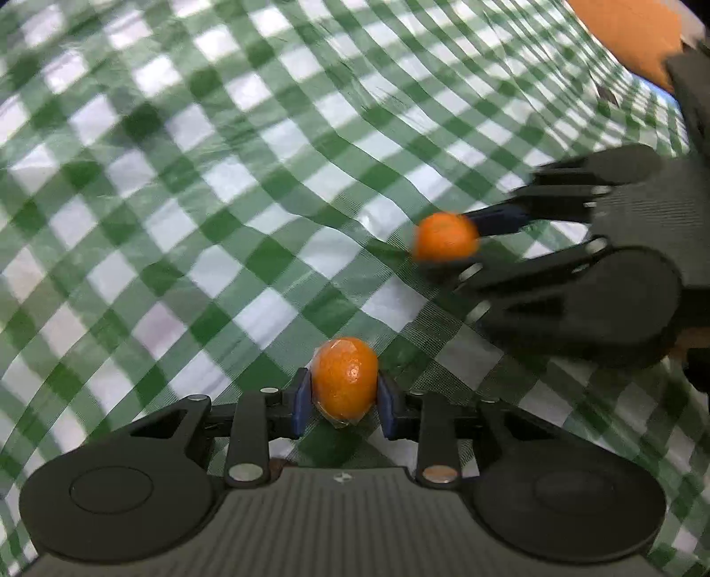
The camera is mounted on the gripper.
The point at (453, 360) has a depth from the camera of 0.178 m.
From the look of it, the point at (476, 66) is 0.315 m from the camera.
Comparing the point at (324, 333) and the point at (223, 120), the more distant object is the point at (223, 120).
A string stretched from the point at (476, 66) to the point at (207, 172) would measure 0.343 m.
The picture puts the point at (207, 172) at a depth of 0.235 m.
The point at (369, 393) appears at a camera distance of 0.139 m.
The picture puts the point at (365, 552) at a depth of 0.040 m.
